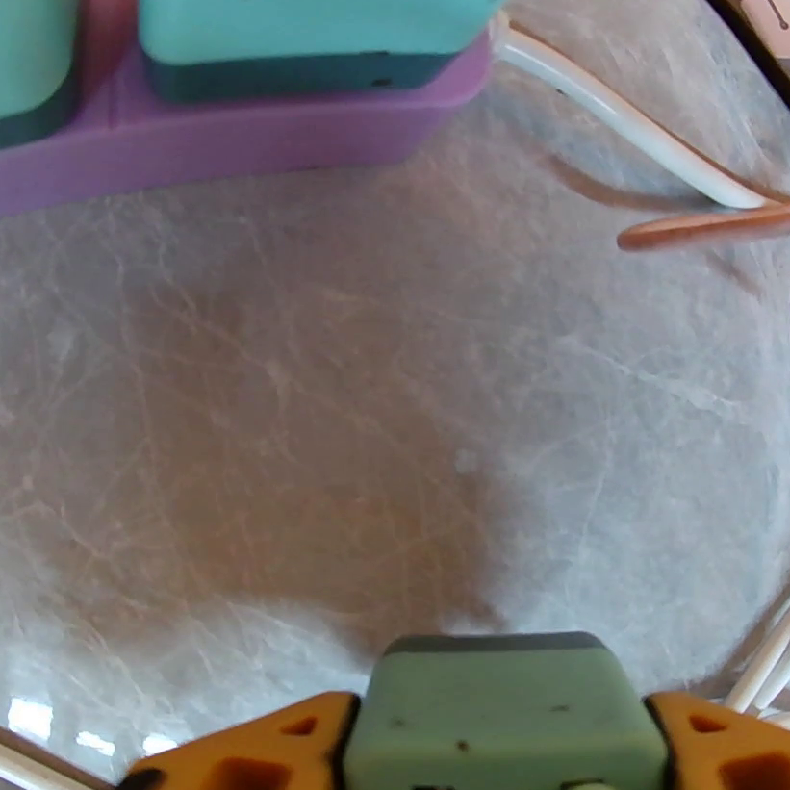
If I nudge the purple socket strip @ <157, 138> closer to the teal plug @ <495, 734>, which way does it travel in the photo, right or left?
Right

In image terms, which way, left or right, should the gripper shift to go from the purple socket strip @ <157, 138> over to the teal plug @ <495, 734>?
Right

